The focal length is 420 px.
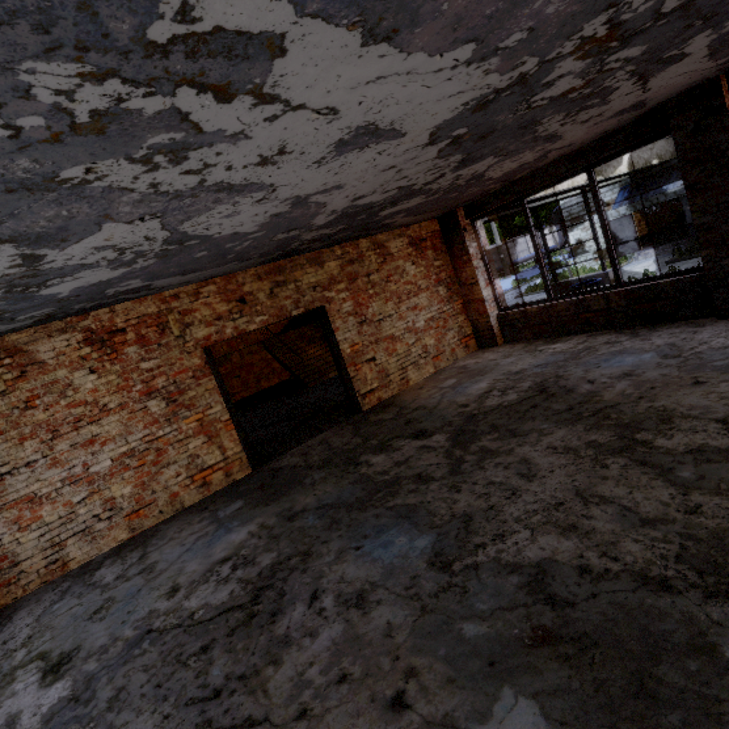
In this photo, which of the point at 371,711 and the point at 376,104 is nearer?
the point at 371,711

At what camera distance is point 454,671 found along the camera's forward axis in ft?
7.77

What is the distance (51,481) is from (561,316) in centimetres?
897

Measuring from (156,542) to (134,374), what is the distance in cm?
236

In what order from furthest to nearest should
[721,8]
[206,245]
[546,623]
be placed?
[206,245]
[721,8]
[546,623]

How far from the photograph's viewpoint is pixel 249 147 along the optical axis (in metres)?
2.55

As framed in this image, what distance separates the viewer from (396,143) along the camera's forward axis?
11.5 feet

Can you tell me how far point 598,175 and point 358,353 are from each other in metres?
15.1

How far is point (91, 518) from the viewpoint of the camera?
5.65 meters

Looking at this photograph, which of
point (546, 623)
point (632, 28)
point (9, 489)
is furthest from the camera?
point (9, 489)

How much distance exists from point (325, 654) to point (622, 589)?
1.86 meters

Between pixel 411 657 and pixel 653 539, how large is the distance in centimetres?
173

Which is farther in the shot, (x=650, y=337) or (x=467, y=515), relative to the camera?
(x=650, y=337)

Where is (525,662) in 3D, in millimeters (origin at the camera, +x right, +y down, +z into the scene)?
(846, 1579, 2292)

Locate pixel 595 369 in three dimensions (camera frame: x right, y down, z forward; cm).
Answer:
(331, 6, 618)

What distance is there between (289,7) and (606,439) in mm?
4277

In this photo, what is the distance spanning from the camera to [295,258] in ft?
25.0

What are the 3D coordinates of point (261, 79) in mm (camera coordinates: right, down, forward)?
(-482, -1327, 1907)

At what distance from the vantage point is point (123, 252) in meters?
3.69

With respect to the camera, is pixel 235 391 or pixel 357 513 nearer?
pixel 357 513

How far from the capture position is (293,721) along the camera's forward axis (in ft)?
7.82

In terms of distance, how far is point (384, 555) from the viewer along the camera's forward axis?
3.59 metres

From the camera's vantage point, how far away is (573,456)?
4102 millimetres
